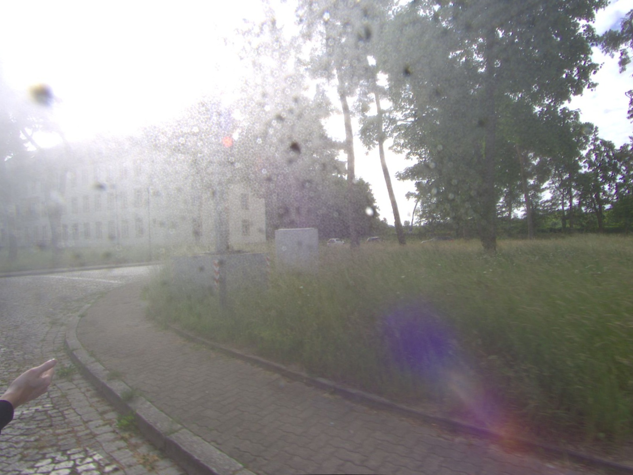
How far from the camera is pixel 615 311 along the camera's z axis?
3.28 meters

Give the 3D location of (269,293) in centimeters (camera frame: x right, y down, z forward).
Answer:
(-74, 86, 628)

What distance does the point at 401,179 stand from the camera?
18.3 m

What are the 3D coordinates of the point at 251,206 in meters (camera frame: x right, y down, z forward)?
(-9.33, -4.22, 56.74)

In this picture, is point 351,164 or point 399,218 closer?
point 351,164

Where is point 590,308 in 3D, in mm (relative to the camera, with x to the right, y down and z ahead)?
(2531, 627, 3436)

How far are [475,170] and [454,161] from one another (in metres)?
0.97

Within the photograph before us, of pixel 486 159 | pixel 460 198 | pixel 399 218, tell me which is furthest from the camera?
pixel 399 218

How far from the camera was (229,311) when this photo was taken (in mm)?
6025

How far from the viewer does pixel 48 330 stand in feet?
24.3

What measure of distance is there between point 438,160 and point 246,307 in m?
14.2

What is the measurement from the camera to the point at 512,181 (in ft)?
57.5

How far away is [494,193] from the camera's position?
16.5 m

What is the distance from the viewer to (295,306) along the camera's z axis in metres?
5.19

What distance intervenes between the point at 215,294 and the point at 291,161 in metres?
5.31

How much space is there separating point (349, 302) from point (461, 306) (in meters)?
1.29

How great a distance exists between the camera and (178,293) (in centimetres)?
760

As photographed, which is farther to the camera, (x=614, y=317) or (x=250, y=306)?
(x=250, y=306)

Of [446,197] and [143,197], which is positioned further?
[143,197]

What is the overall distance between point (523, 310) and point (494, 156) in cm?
1451

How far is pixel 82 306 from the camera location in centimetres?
960

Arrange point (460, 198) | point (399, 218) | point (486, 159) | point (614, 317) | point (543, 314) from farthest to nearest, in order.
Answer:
point (399, 218), point (460, 198), point (486, 159), point (543, 314), point (614, 317)

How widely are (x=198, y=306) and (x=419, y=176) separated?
46.3ft
